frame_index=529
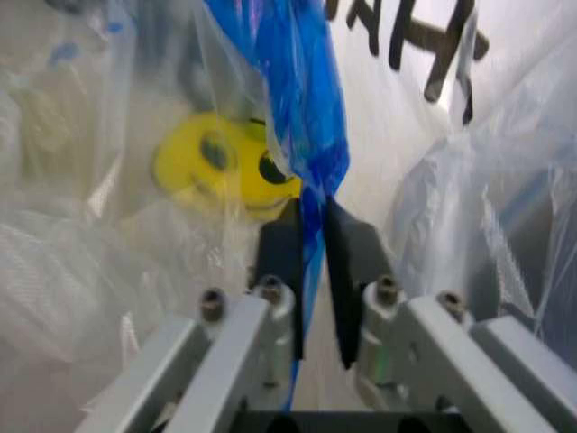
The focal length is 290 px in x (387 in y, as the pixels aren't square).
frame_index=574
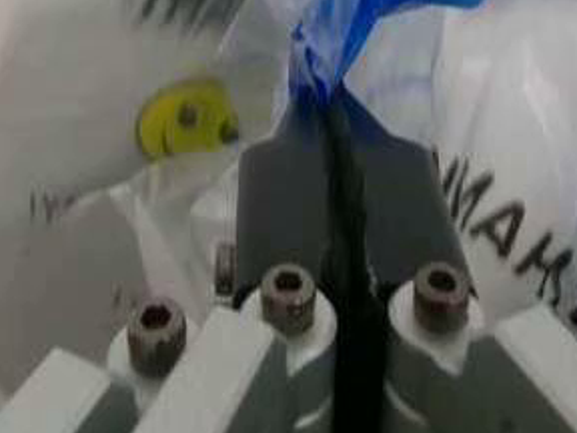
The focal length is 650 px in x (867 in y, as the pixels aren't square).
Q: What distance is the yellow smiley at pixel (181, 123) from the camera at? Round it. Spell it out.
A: Forty-three centimetres.
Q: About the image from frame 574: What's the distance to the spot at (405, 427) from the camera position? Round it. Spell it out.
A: Nine centimetres.
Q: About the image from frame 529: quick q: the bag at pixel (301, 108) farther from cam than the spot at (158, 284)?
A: No.
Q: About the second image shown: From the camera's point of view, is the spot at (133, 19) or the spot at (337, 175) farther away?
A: The spot at (133, 19).
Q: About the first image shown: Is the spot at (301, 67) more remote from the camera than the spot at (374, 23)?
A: No.
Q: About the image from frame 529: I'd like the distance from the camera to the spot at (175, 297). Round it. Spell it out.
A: Twenty-two centimetres.
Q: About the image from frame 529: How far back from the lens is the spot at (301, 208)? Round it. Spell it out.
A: Thirteen centimetres.
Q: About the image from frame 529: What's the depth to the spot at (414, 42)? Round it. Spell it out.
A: Twenty-eight centimetres.
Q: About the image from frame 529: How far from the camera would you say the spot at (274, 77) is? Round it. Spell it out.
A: Twelve centimetres.
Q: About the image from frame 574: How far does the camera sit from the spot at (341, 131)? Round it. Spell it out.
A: Twelve centimetres.
